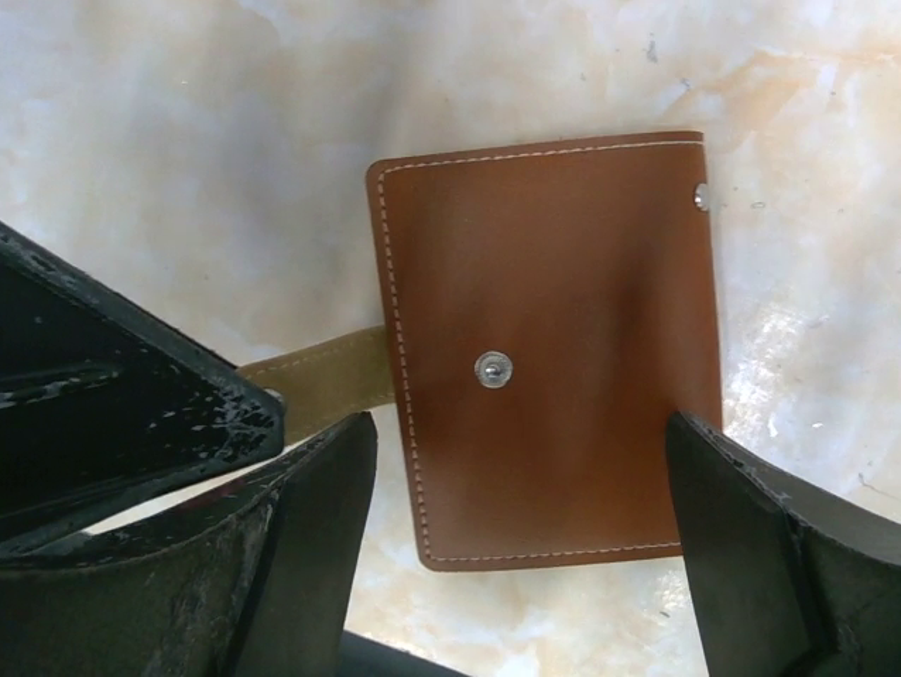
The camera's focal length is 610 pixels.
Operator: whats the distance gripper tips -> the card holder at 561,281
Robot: Around 3.6 cm.
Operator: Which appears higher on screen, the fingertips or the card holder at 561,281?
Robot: The card holder at 561,281.
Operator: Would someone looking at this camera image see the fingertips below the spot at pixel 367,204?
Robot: Yes.
